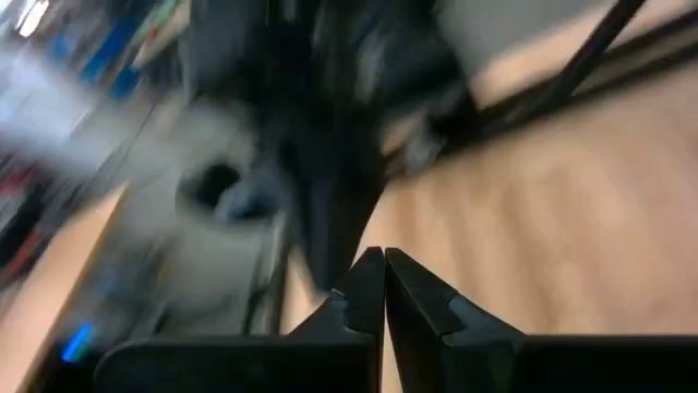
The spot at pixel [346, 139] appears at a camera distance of 0.170 m.
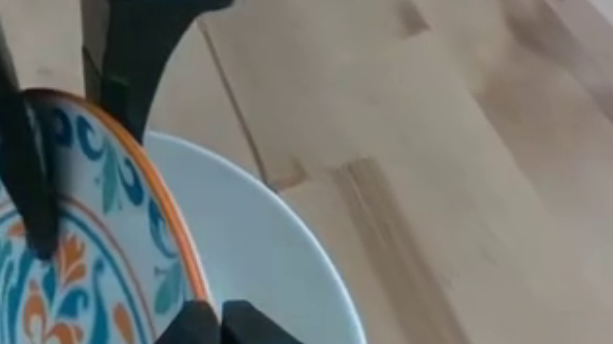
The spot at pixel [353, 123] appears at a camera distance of 0.262 m.
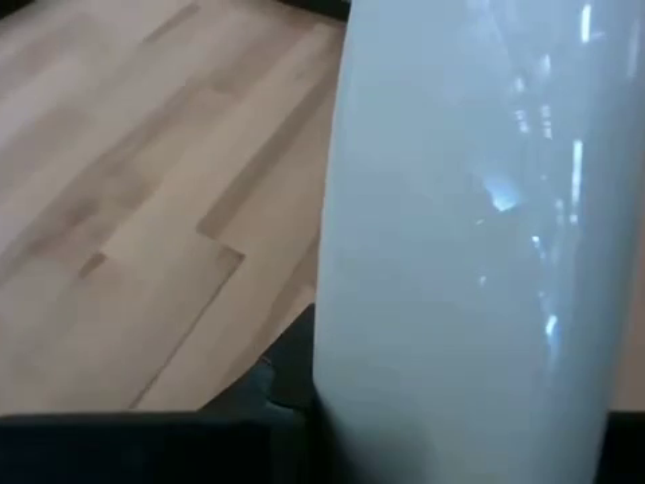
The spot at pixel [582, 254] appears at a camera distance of 0.052 m.
